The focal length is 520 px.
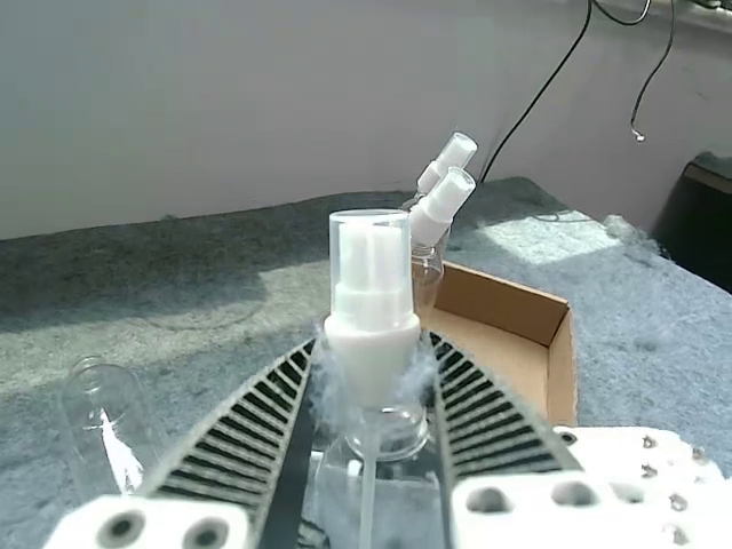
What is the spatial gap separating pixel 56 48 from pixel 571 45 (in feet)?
1.878

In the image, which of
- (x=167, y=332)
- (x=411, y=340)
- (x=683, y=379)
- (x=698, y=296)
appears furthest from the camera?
(x=698, y=296)

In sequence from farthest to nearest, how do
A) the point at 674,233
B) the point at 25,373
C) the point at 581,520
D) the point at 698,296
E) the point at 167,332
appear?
the point at 674,233, the point at 698,296, the point at 167,332, the point at 25,373, the point at 581,520

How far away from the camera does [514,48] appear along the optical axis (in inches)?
23.64

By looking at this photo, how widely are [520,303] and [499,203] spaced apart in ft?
0.935

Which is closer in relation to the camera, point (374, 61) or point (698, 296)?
point (374, 61)

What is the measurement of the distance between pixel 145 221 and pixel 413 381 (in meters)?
0.403

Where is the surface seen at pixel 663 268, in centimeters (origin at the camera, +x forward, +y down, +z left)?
(58.9, -0.6, -33.9)

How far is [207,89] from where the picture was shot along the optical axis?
426 millimetres

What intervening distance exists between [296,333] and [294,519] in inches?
10.90

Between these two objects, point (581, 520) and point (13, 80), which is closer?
point (581, 520)

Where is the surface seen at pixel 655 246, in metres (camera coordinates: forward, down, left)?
(0.638, -0.033, -0.357)

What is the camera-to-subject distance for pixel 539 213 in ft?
2.144

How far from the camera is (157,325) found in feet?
1.137

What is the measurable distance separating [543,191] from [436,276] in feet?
1.573

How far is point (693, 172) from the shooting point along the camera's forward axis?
961 millimetres

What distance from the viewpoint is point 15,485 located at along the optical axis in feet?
0.780

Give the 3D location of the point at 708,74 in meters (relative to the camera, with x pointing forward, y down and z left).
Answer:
(0.848, -0.327, -0.564)

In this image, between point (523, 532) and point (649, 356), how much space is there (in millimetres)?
419

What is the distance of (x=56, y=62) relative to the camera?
0.358 meters

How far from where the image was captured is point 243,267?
0.423 meters

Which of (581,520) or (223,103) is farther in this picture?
(223,103)

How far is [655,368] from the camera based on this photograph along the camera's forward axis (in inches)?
16.39
